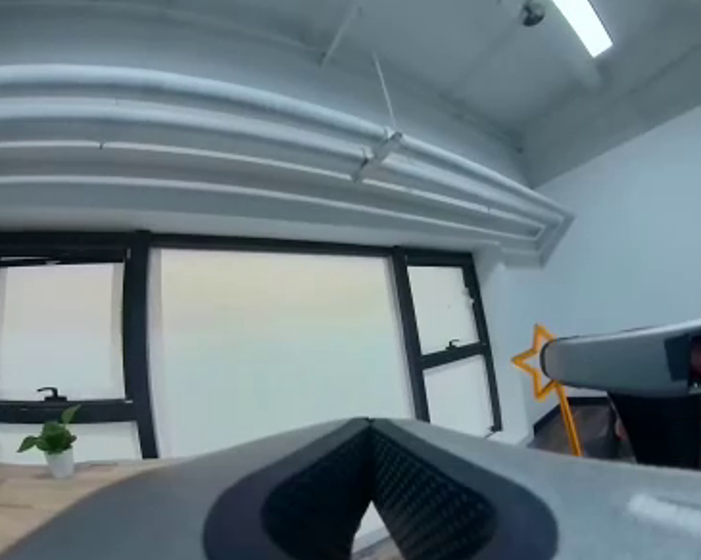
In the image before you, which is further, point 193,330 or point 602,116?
point 602,116

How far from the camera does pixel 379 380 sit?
181.5cm

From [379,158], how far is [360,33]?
1.19m

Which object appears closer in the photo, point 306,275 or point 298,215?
point 298,215

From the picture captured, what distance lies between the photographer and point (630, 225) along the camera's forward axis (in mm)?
1930

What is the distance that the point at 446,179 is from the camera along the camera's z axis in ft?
5.42

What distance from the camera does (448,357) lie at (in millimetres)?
2124

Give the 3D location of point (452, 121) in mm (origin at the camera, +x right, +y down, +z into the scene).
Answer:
(903, -1422, 2305)

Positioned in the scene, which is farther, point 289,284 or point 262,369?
point 289,284

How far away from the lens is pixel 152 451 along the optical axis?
1074 mm

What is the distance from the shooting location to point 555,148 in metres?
2.50

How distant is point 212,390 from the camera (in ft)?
4.45

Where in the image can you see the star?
[534, 359]

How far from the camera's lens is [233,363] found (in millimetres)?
1439

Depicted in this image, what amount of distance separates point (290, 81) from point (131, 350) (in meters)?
1.72

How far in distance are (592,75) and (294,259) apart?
3198 mm

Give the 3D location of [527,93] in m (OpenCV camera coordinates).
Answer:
(1.683, -1.803, 2.208)

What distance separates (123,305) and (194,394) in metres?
0.55
